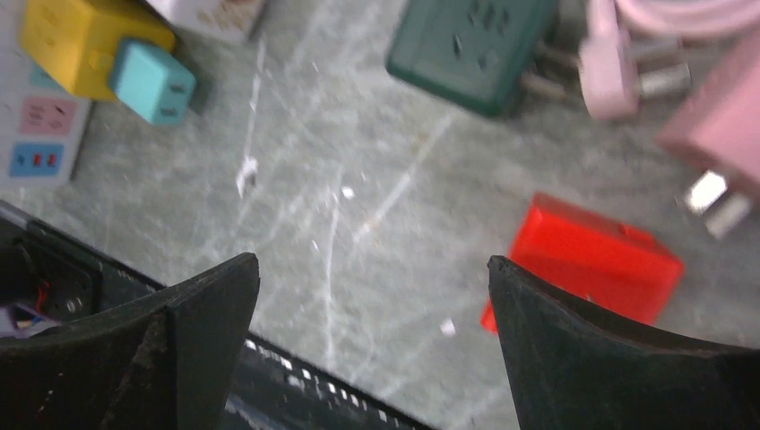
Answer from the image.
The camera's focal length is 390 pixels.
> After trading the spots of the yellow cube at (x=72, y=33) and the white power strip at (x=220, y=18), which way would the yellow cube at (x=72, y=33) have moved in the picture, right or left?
Right.
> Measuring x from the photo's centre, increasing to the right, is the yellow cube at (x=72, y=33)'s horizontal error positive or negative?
Negative.
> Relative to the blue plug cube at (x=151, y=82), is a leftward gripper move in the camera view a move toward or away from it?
Toward.
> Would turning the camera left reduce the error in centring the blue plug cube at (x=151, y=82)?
Yes.
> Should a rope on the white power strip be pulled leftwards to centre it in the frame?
No.
